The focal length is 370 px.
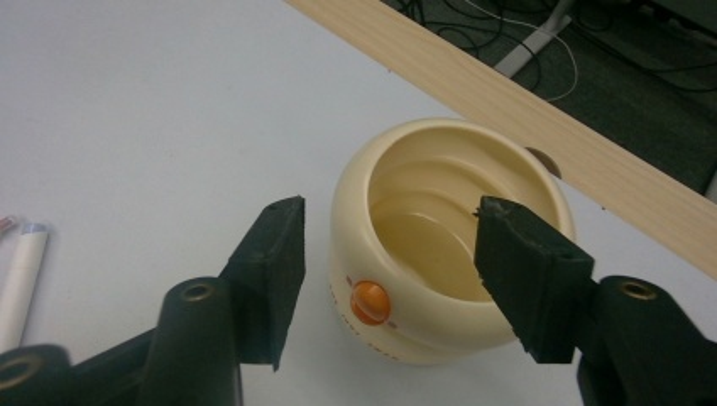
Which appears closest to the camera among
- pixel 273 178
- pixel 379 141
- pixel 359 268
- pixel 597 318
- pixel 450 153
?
pixel 597 318

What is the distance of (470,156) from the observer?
179mm

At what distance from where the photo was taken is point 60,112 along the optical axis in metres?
0.26

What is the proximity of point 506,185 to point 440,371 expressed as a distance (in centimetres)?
11.1

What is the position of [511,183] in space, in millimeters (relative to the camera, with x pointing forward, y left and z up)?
(173, -73, 9)

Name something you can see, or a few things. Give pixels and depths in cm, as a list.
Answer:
- cream ribbed pot [440, 235]: 21.1 cm

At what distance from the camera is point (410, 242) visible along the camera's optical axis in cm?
21.6

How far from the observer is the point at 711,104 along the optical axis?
131.8cm

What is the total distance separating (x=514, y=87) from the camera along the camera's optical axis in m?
0.35

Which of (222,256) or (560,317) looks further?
(222,256)

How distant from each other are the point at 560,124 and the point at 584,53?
1.35 m

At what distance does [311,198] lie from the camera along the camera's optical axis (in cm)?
25.1

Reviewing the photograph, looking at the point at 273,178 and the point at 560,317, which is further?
the point at 273,178

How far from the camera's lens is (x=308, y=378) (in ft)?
0.65

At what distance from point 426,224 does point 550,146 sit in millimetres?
170

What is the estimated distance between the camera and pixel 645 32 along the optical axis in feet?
4.87

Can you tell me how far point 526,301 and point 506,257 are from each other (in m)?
0.01

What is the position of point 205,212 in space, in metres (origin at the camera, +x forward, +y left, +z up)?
(0.238, 0.099, -0.006)
